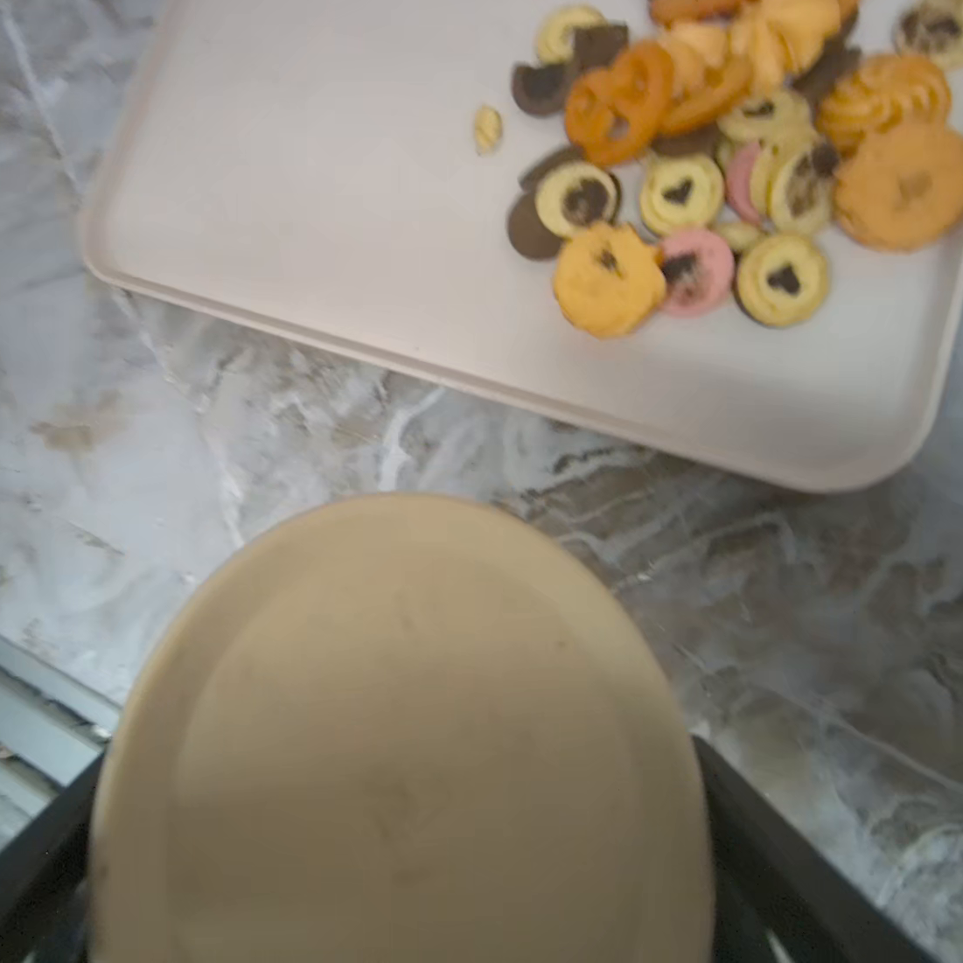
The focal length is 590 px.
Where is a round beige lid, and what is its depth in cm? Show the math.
Location: (404, 771)
Edge pixels: (119, 729), (683, 729)
Size in pixels = 683 - 119 = 564 px
Real size ≈ 7.9 cm
Depth = focal length × real size / size in pixels = 590 × 7.9 / 564 = 8.3 cm
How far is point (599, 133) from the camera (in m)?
0.24
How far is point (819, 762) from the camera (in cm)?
19.3
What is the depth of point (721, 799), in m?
0.08
